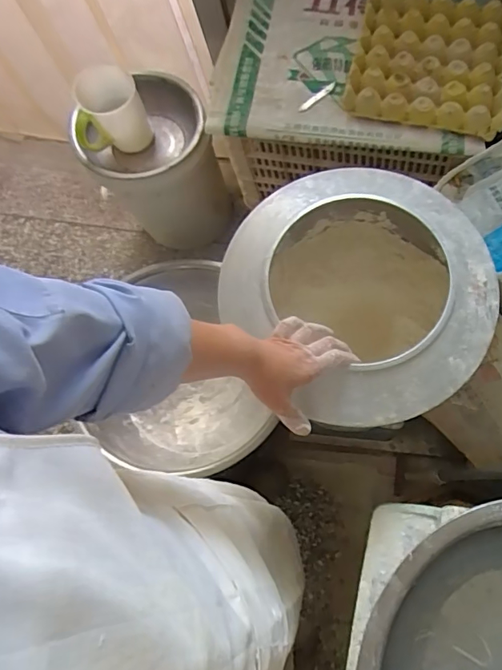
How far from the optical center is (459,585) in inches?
18.82

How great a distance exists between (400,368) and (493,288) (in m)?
0.17

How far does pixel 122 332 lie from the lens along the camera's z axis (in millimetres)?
368

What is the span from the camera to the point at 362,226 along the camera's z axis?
781 mm

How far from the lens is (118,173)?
118.1 centimetres

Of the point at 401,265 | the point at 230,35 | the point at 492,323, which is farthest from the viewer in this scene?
the point at 230,35

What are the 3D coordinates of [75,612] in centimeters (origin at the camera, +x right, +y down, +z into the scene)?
(-6.6, 11.4, 21.6)

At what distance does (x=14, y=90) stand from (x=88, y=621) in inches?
67.98

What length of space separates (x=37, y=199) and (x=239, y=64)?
0.97m

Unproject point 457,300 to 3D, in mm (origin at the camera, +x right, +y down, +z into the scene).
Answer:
(267, -43, 559)

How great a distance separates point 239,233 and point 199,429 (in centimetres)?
78.6

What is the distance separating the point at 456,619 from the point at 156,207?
1087 millimetres

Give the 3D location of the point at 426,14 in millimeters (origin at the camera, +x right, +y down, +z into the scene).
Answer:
(373, -663, 934)

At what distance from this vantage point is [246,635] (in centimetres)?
39.1

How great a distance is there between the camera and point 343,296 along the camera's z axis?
31.41 inches

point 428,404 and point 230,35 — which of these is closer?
point 428,404

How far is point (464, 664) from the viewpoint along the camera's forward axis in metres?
0.46

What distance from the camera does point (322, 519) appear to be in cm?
120.7

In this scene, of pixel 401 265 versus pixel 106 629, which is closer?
pixel 106 629

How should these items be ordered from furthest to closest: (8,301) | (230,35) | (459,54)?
1. (230,35)
2. (459,54)
3. (8,301)

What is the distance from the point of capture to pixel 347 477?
121.4cm

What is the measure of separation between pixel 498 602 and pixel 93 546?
0.45 metres

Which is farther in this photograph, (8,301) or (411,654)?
(411,654)
